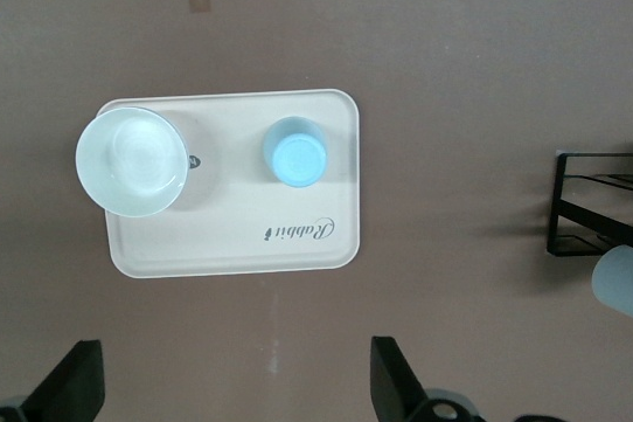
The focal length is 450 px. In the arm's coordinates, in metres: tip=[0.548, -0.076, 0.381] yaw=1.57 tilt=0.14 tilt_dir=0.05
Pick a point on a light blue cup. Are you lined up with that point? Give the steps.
Light blue cup: pixel (296, 158)
Going straight down, the gripper lands at: (256, 154)
Offset right in the picture ≈ 0.042 m
Offset up in the picture ≈ 0.012 m
Picture right, in the arm's axes = (cos(yaw), sin(yaw)) = (cos(1.57), sin(1.57)) = (0.001, 1.000)
Picture up, in the arm's axes = (-sin(yaw), cos(yaw)) = (-1.000, 0.001)
Move = offset right × picture right + offset up × picture up = 0.042 × (0.001, 1.000) + 0.012 × (-1.000, 0.001) = (-0.012, 0.042) m
New position = tip + move = (0.548, -0.076) + (-0.012, 0.042) = (0.536, -0.034) m
Distance to move = √((-0.012)² + 0.042²) = 0.044 m
Lined up (within 0.02 m)? 0.044 ≥ 0.02, so no
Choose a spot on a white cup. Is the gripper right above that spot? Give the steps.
White cup: pixel (132, 153)
Going straight down, the gripper lands at: (256, 154)
Offset right in the picture ≈ -0.141 m
Offset up in the picture ≈ 0.008 m
Picture right, in the arm's axes = (cos(yaw), sin(yaw)) = (cos(1.57), sin(1.57)) = (0.001, 1.000)
Picture up, in the arm's axes = (-sin(yaw), cos(yaw)) = (-1.000, 0.001)
Move = offset right × picture right + offset up × picture up = -0.141 × (0.001, 1.000) + 0.008 × (-1.000, 0.001) = (-0.008, -0.141) m
New position = tip + move = (0.548, -0.076) + (-0.008, -0.141) = (0.540, -0.217) m
Distance to move = √((-0.008)² + (-0.141)²) = 0.141 m
Lined up (within 0.02 m)? 0.141 ≥ 0.02, so no
